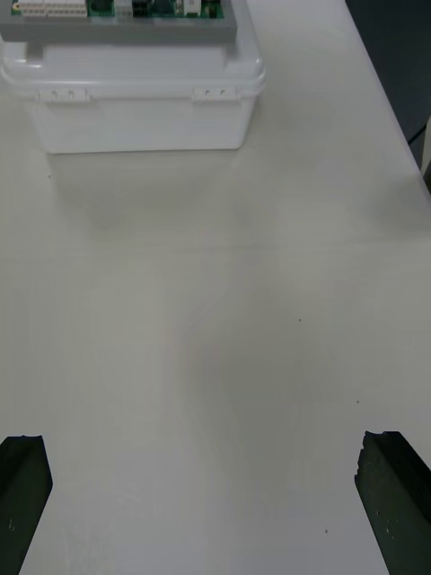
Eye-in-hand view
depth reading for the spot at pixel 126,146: 41 cm
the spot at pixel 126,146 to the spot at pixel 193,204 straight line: 10 cm
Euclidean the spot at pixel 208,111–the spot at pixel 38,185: 20 cm
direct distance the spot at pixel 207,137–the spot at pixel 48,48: 17 cm
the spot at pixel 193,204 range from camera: 40 cm
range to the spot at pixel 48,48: 30 cm
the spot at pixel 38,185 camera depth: 39 cm
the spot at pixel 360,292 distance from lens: 37 cm
